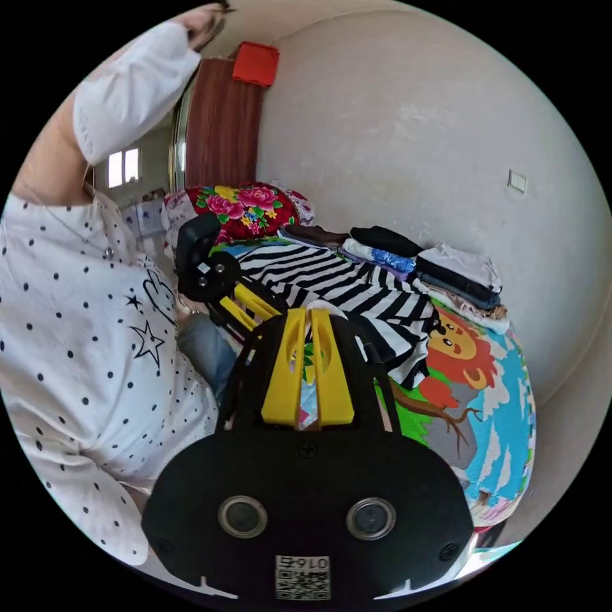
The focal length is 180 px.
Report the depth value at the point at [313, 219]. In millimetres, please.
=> ~1419 millimeters
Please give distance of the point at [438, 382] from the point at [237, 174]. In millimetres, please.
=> ~2161 millimeters
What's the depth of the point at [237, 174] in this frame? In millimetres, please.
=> ~1440 millimeters
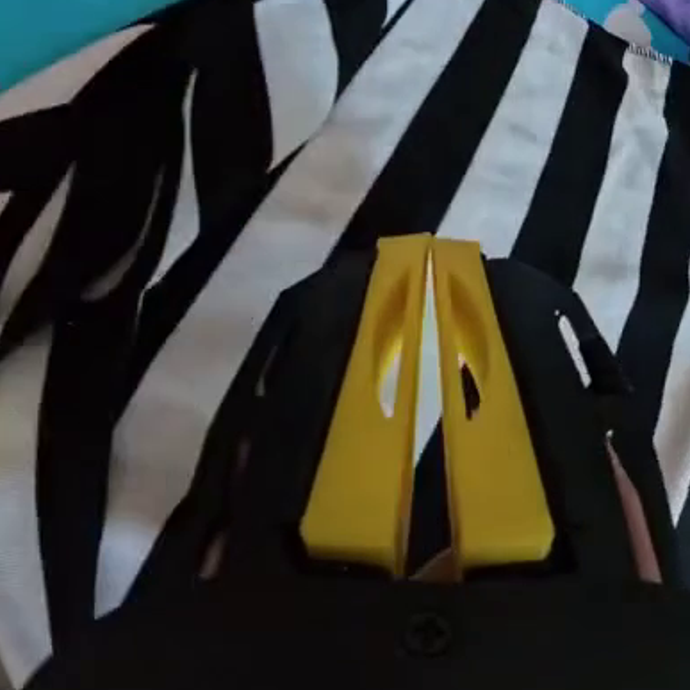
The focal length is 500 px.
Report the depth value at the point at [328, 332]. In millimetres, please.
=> ~92 millimeters
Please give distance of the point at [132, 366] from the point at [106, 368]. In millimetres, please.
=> ~11 millimeters
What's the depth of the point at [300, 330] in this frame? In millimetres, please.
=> ~92 millimeters
